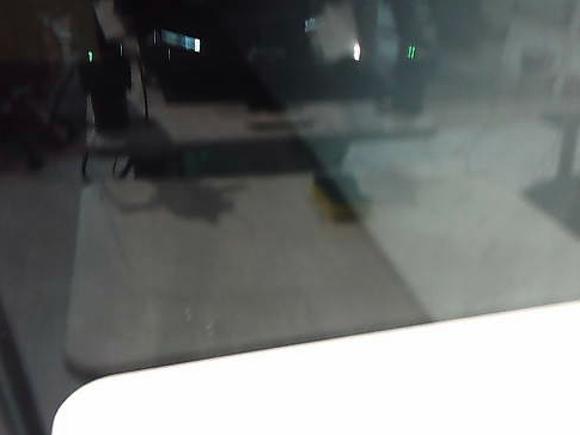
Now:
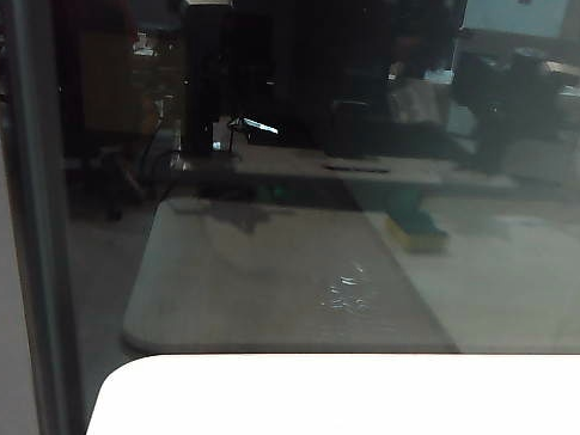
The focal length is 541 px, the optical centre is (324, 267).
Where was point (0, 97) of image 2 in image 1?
out of view
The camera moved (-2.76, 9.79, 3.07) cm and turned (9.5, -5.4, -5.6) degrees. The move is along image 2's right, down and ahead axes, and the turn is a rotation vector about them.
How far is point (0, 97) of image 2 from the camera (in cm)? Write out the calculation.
Same point in image 1: out of view, so can't triangulate
Depth: about 33.6 cm
